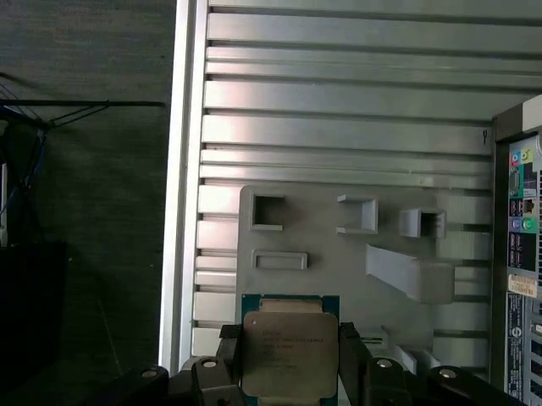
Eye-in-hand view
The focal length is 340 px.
Roughly how far is the cpu at (x=290, y=350) from the spot at pixel (x=299, y=239) in the actual scene? I need it in cm.
22.3
Find which of the cpu at (x=290, y=350) and the spot at pixel (x=101, y=227) lies farther from the camera.
spot at pixel (x=101, y=227)
how far is it the spot at pixel (x=55, y=193) to the spot at pixel (x=101, y=227)
I need it in cm.
22.0
Tell me how far it is between the spot at pixel (x=316, y=106) and the spot at pixel (x=277, y=155). I need it in cm.
7.1
what is distance of the spot at pixel (x=126, y=59) to the camera
I need it in cm.
126.5
How long would a straight line from the spot at pixel (x=126, y=59) to the spot at pixel (x=498, y=277) be? I need it in cm.
136.0
Find the distance between the spot at pixel (x=55, y=193) and the camera. I need it in cm.
124.3
